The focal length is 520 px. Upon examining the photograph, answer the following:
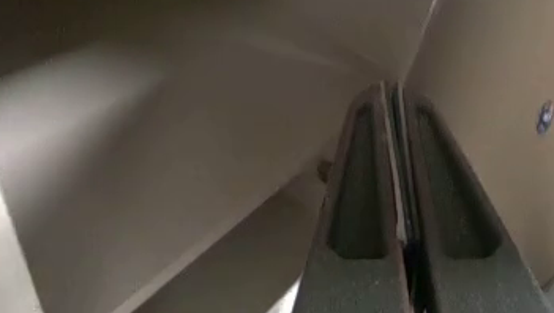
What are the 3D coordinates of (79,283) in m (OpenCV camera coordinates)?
(-0.120, 0.078, 0.345)

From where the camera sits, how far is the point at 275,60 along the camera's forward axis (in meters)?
0.52

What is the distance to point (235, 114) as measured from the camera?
460mm

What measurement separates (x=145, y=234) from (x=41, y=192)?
7.6cm

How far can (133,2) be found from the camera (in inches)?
21.43

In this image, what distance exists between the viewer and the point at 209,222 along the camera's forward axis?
15.12 inches

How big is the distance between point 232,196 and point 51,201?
0.12 meters

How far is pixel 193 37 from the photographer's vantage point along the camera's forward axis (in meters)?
0.52

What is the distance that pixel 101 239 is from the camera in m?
0.37

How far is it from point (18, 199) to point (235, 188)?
0.14 metres

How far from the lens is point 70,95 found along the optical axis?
448 mm

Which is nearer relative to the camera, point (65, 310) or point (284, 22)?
point (65, 310)

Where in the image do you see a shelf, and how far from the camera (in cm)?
(134, 154), 41.5 cm

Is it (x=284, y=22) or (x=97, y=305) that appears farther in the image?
(x=284, y=22)

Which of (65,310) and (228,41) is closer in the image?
(65,310)

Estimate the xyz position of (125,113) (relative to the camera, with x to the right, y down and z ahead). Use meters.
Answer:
(-0.123, -0.037, 0.446)

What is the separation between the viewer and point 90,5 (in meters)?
0.53

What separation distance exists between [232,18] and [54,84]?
19.2cm
